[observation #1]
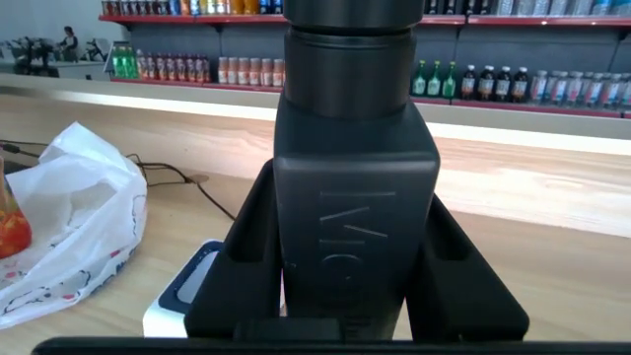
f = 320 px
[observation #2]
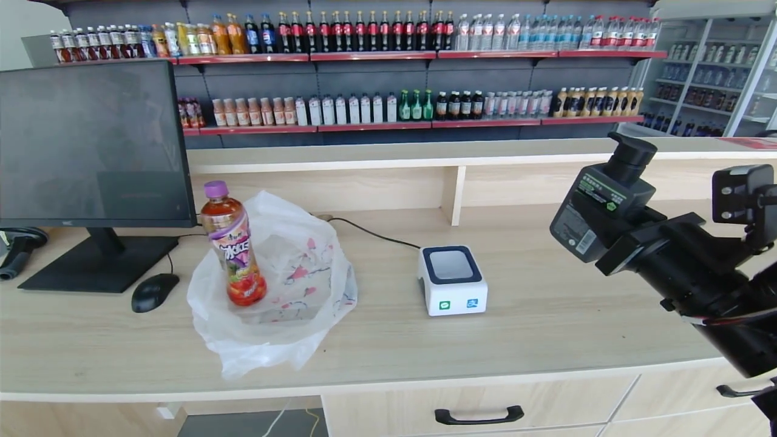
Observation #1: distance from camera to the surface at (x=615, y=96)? about 54.9 inches
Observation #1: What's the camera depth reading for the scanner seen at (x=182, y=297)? about 10.8 inches
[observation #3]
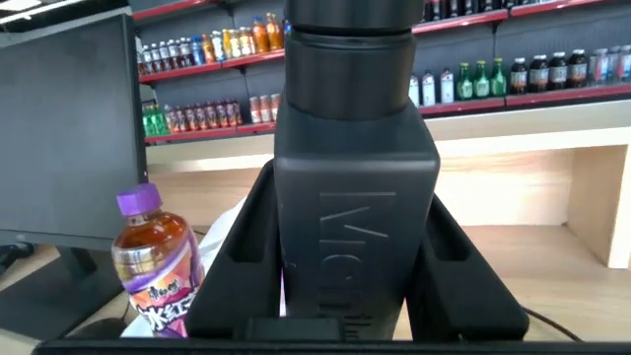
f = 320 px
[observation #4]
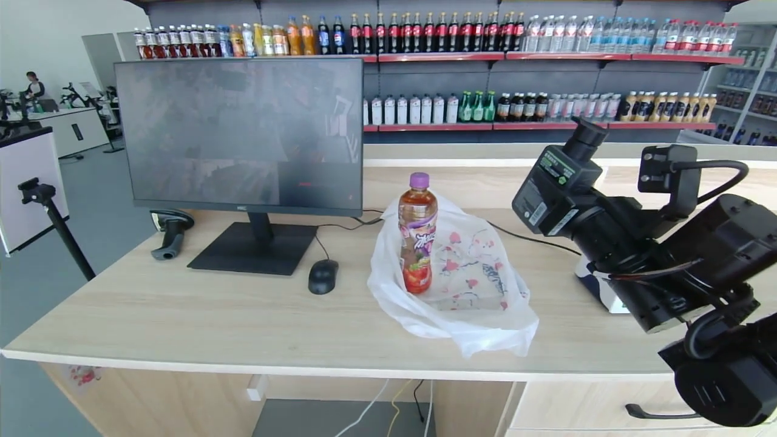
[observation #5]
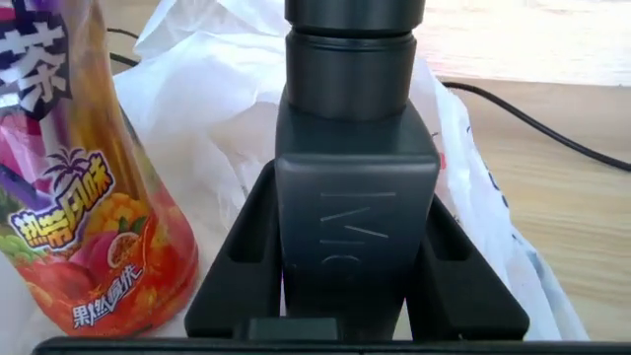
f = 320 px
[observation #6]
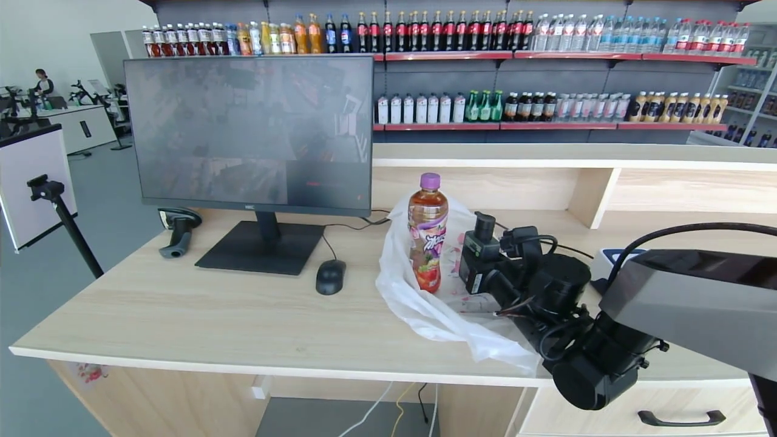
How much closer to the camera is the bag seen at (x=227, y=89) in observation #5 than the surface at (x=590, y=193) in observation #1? 9.6 inches
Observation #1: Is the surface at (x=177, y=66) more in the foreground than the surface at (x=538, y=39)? no
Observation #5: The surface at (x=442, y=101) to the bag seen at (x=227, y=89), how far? about 5.1 inches
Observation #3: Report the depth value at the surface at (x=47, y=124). about 15.2 inches
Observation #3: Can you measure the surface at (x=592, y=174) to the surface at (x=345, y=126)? about 18.7 inches
